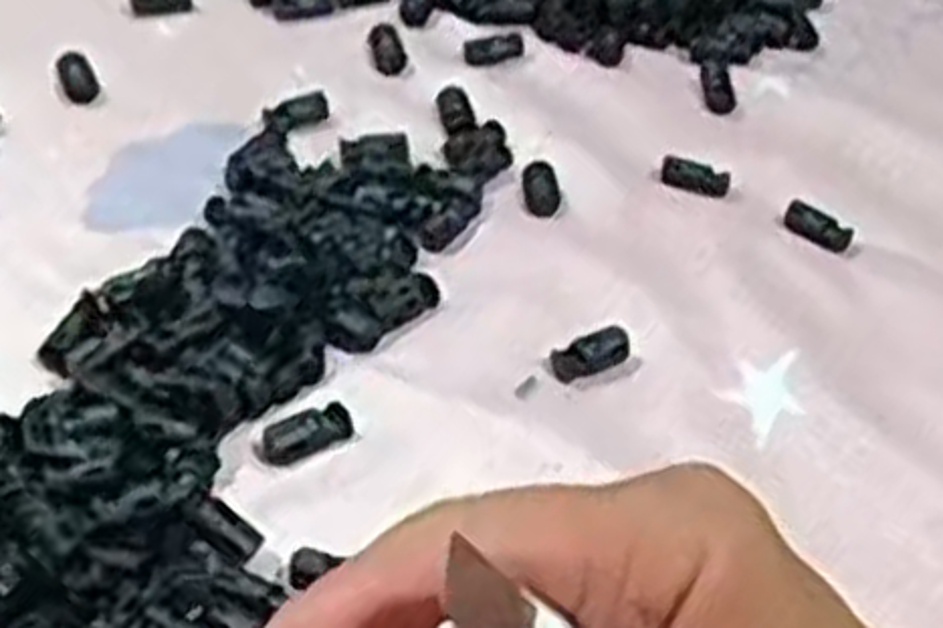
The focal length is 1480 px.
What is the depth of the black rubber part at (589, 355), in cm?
50.5
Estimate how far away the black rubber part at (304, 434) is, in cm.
46.3
